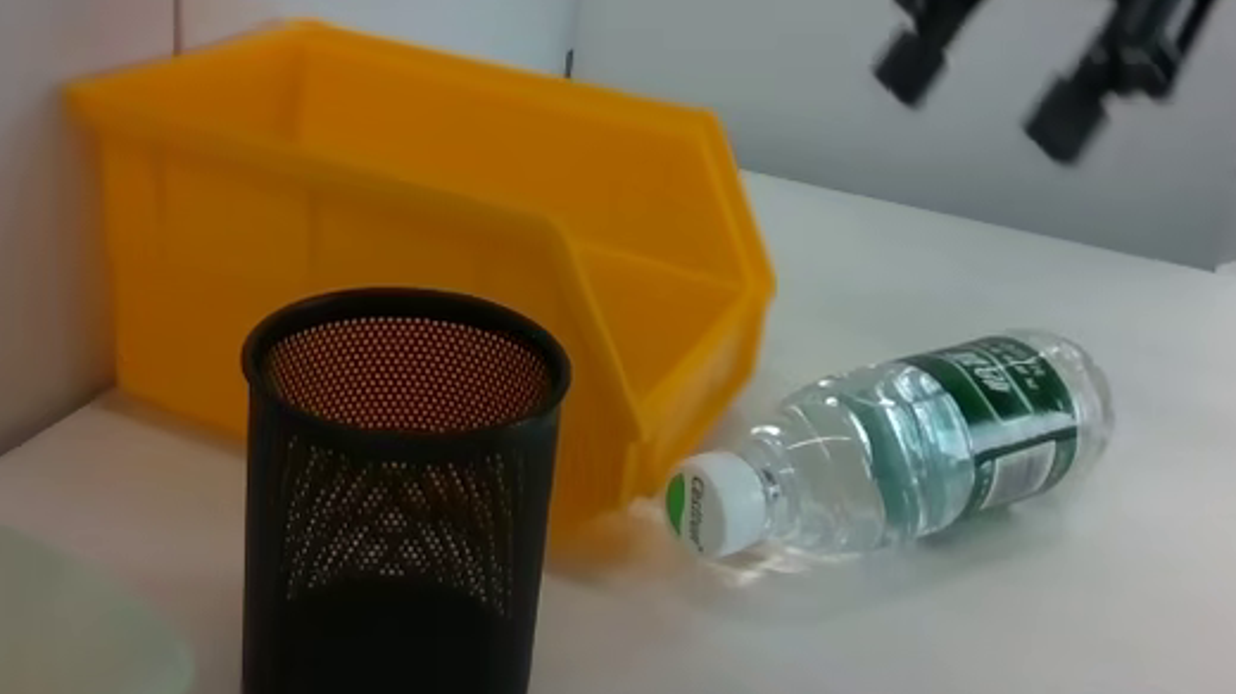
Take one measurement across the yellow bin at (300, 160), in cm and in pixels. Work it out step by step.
Actual span ≈ 23.8 cm
Edge pixels: (105, 202), (757, 350)
Apparent span = sqrt((757 - 105)^2 + (350 - 202)^2) = 669 px
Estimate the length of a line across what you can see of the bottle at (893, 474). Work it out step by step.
Actual span ≈ 5.7 cm
Edge pixels: (866, 368), (910, 538)
Apparent span = sqrt((910 - 866)^2 + (538 - 368)^2) = 176 px
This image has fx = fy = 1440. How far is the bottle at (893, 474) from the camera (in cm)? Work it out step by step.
Depth = focal length * actual span / apparent span = 1440 * 5.7 / 176 = 46.6 cm
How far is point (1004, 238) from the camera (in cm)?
79.3
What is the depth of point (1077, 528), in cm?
52.4
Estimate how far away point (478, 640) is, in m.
0.370
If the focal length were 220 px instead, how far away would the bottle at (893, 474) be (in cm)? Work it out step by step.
Depth = focal length * actual span / apparent span = 220 * 5.7 / 176 = 7.1 cm
